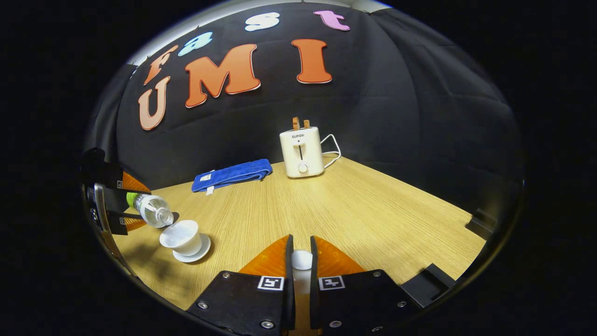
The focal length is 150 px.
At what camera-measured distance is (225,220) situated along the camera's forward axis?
28.4cm

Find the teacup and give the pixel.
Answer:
(179,235)

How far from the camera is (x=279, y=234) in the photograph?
224mm

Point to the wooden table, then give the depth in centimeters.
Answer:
(373, 214), 22.6 centimeters

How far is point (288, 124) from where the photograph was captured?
643 mm

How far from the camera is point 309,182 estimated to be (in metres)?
0.437

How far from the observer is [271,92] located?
1.840 ft

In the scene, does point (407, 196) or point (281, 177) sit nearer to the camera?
point (407, 196)

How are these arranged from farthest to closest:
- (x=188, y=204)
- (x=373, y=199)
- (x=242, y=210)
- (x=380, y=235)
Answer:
(x=188, y=204) > (x=242, y=210) > (x=373, y=199) > (x=380, y=235)

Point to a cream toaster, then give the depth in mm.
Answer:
(301, 151), 448 mm

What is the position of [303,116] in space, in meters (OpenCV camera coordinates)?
(0.021, -0.290, 0.637)

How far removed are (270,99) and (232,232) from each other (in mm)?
594

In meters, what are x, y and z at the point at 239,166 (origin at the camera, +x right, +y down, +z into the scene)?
(-0.272, -0.029, 0.647)

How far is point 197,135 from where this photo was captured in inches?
22.67

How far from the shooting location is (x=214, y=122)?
570 mm

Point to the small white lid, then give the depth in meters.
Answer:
(301, 259), 0.102 meters

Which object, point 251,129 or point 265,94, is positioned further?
point 251,129

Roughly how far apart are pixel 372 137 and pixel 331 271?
724mm

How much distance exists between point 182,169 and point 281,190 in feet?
2.016

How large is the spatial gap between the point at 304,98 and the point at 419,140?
596 mm

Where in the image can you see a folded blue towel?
[232,175]

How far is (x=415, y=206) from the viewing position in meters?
0.210
